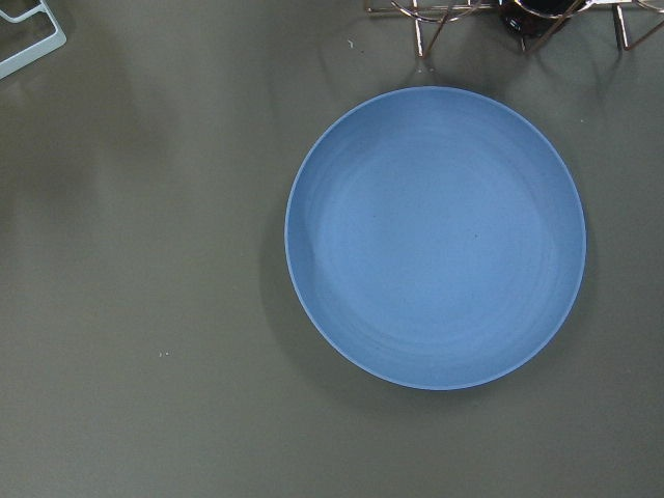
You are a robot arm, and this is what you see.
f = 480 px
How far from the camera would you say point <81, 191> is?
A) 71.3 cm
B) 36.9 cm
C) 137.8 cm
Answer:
B) 36.9 cm
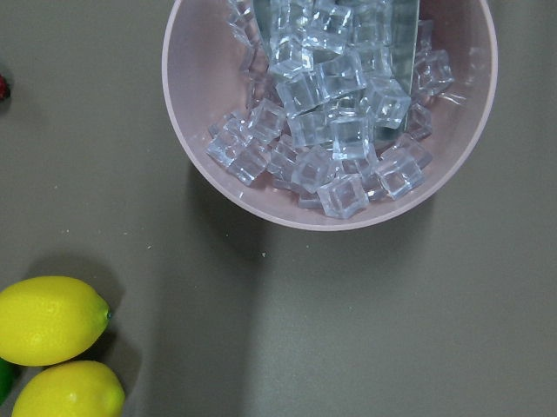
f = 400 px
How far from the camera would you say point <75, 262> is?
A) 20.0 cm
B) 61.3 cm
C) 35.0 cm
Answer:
C) 35.0 cm
